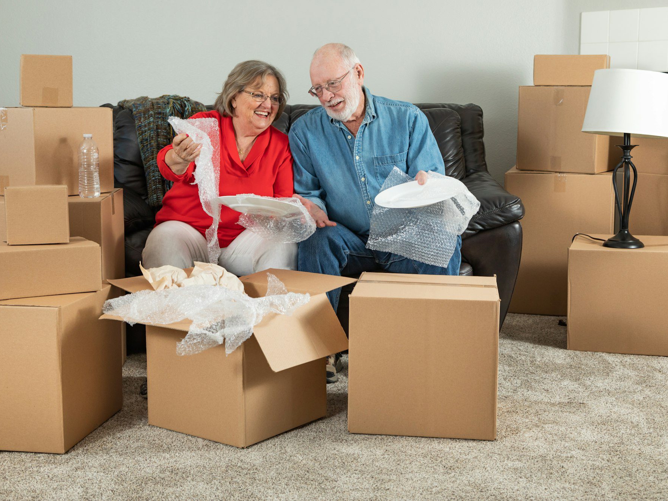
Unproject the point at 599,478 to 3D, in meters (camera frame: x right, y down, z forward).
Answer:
(0.58, 0.50, 1.40)

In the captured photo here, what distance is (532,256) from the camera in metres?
2.77

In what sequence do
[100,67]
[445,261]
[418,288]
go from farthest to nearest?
[100,67], [445,261], [418,288]

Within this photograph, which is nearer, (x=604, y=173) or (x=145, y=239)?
(x=145, y=239)

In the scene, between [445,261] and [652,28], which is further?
[652,28]

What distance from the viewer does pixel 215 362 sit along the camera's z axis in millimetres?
1534

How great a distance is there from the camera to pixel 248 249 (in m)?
2.11

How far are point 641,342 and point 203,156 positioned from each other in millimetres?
1652

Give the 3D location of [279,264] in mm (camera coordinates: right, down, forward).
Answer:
(-182, 46, 2112)

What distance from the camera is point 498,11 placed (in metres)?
3.04

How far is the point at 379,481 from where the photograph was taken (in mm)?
1393

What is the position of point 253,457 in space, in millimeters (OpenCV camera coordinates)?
(-189, 487, 1496)

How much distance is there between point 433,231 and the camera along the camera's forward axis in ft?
6.48

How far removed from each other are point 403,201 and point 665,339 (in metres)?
1.13

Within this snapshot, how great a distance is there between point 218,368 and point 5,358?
49cm

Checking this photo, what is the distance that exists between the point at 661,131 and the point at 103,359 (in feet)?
6.60

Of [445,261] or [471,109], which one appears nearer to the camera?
[445,261]

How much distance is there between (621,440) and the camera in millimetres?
1580

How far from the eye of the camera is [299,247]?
2176 mm

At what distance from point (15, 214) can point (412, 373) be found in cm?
104

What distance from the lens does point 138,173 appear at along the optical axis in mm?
2619

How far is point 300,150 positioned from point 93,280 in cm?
91

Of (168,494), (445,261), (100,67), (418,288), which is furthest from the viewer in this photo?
(100,67)
